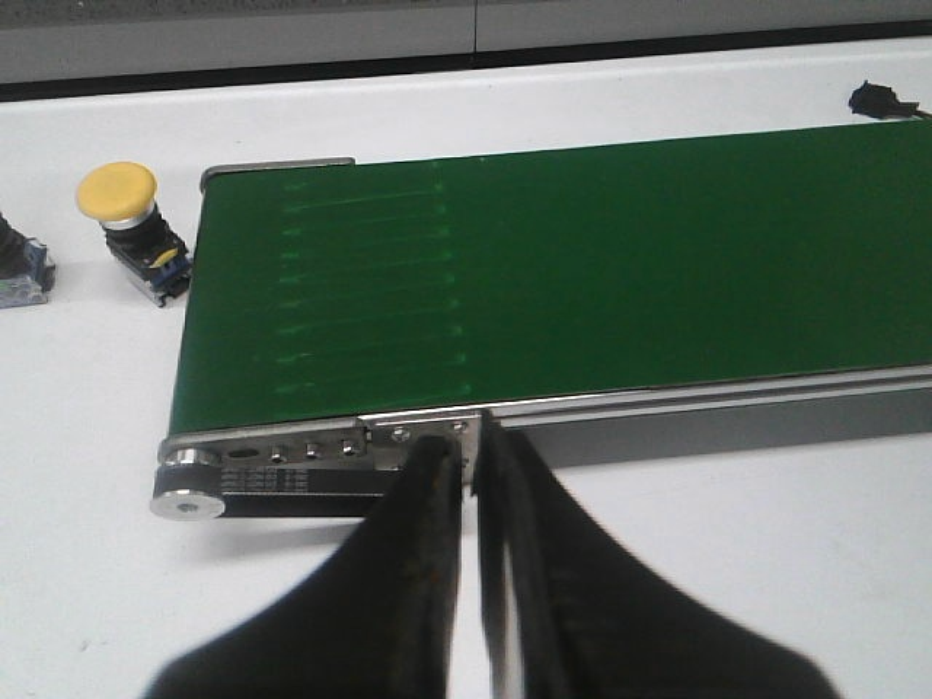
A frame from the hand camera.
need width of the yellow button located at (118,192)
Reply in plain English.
The physical width of the yellow button located at (118,192) comes out to 3.8 cm.
